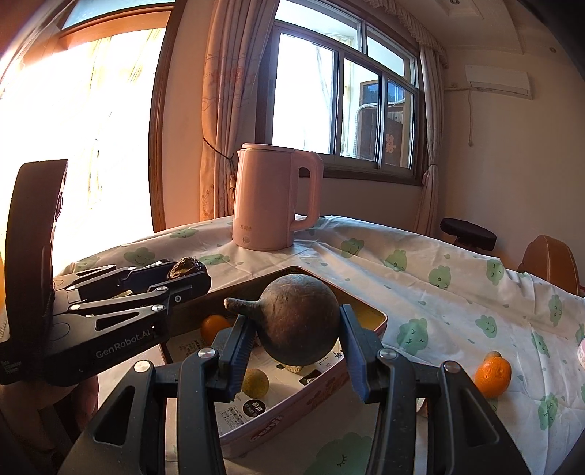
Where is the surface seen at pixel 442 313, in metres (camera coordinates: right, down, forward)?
(0.224, 0.094, 0.277)

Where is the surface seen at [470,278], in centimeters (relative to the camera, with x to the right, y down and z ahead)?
(31.9, 4.9, 31.6)

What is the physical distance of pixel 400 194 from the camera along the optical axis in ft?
6.163

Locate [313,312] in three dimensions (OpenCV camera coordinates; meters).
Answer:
(0.008, 0.027, 0.098)

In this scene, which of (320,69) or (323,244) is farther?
(320,69)

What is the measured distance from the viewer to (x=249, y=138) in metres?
1.035

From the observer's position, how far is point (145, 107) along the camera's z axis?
2.382ft

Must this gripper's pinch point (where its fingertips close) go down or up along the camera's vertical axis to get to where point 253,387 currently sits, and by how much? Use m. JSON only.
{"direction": "down", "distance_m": 0.073}

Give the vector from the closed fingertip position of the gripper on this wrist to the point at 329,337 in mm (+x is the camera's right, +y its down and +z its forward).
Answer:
(15, 4, -30)

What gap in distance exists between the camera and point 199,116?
0.842 m

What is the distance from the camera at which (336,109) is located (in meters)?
1.318

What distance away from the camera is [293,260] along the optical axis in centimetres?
42.1

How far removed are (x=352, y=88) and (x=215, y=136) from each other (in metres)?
1.209

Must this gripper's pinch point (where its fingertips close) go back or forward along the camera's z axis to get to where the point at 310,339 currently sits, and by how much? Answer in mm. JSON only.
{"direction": "back", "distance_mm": 35}

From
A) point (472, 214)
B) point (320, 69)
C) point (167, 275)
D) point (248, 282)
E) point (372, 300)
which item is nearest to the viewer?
point (167, 275)

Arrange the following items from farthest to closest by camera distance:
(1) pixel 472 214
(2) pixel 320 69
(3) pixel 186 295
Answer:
(1) pixel 472 214 → (2) pixel 320 69 → (3) pixel 186 295

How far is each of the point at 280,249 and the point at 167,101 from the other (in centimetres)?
94.3

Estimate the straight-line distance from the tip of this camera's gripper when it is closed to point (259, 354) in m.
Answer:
0.114

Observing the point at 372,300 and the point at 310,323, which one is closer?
the point at 310,323

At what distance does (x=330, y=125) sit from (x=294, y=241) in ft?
4.102

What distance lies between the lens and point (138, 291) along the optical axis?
0.150 meters

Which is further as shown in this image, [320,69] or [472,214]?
[472,214]

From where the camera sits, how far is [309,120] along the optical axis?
1297 mm

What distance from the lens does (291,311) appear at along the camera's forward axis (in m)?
0.097

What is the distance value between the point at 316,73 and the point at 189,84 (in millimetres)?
876

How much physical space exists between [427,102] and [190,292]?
2.524m

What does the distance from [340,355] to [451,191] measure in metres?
2.592
